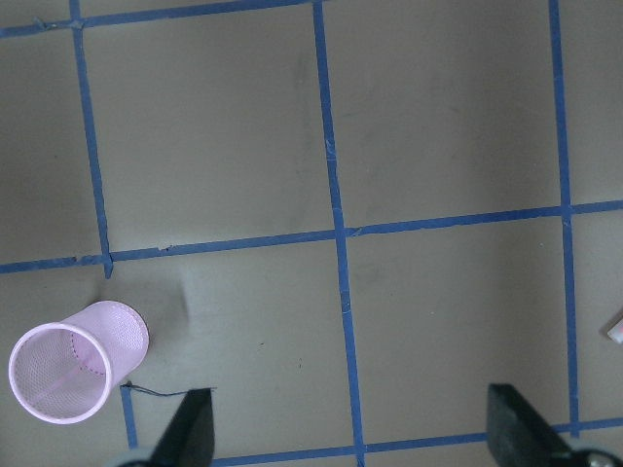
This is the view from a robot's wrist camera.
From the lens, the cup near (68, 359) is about 0.452 m away.
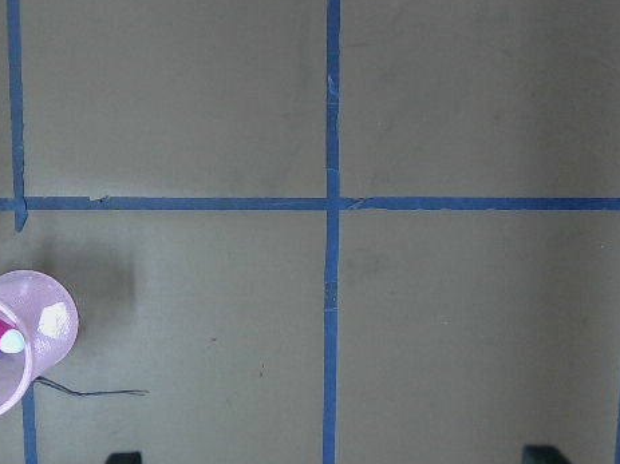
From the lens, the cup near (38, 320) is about 0.433 m away.
